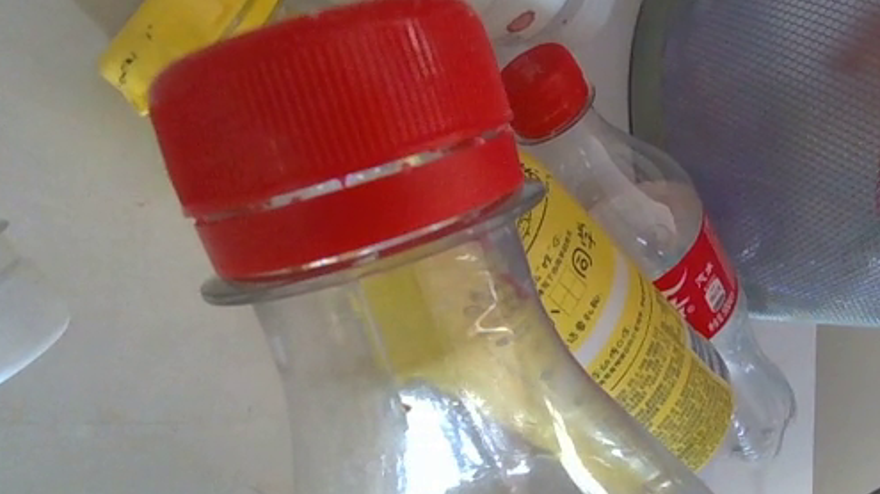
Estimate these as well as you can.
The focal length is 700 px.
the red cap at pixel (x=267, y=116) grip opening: 0.021 m.
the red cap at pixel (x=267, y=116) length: 0.034 m.
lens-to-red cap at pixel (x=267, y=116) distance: 0.062 m.
